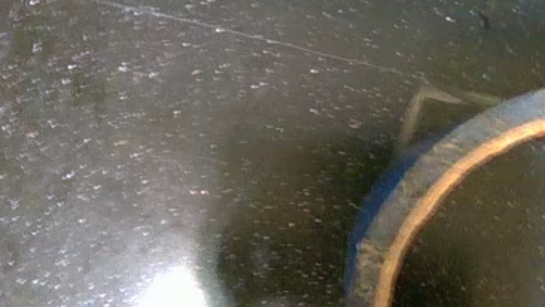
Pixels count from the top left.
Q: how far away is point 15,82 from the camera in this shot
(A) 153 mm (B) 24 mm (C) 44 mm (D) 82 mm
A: (A) 153 mm
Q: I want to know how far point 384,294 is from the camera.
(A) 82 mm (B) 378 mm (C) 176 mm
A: (A) 82 mm
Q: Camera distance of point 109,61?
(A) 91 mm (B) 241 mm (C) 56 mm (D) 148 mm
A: (D) 148 mm
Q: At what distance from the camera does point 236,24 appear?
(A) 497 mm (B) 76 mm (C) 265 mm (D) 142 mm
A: (D) 142 mm
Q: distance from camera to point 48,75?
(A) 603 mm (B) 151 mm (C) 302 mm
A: (B) 151 mm
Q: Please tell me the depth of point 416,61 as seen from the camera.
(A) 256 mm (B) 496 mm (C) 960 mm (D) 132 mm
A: (D) 132 mm
